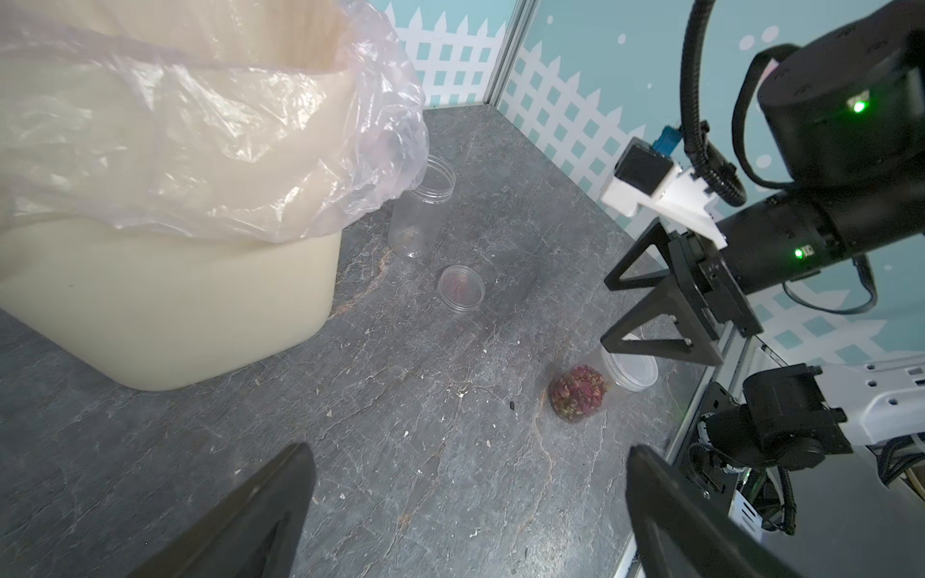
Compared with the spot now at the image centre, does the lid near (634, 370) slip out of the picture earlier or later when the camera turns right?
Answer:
Later.
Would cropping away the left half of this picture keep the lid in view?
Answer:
Yes.
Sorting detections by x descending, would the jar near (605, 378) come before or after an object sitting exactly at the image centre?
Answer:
Before.
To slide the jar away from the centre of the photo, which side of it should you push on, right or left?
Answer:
Left.
